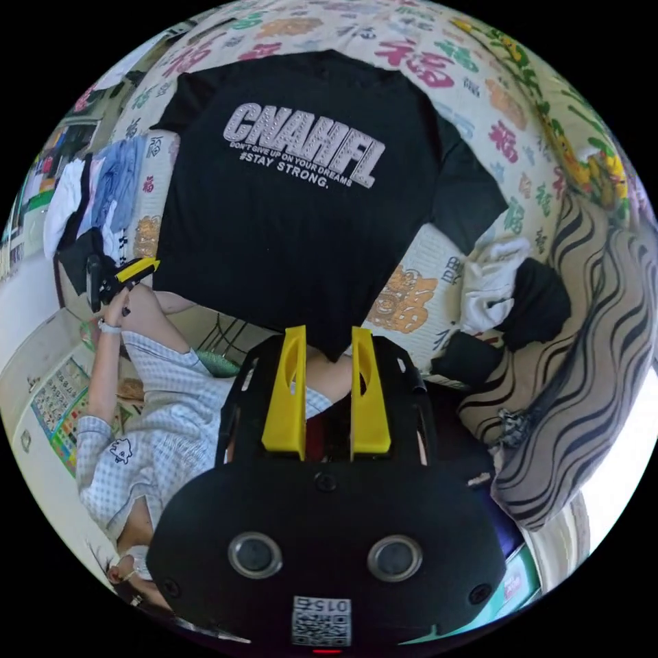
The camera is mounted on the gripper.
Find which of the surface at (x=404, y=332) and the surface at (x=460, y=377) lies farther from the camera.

the surface at (x=460, y=377)

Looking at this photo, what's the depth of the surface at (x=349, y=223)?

39.0 cm

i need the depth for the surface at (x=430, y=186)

34.4 cm

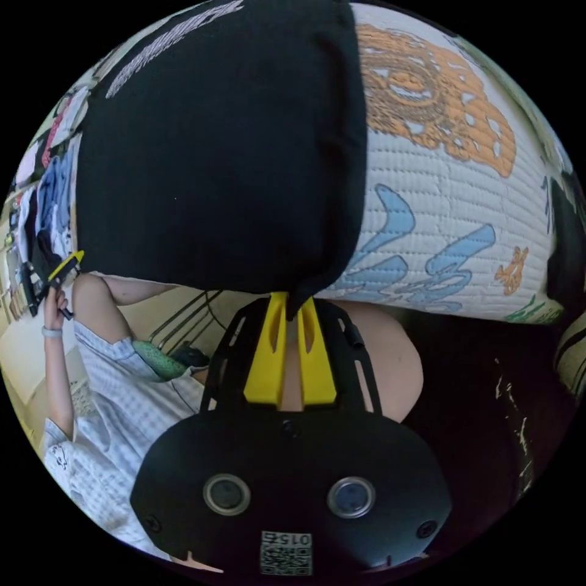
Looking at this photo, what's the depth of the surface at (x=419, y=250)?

10.7 cm

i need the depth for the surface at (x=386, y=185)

9.4 cm

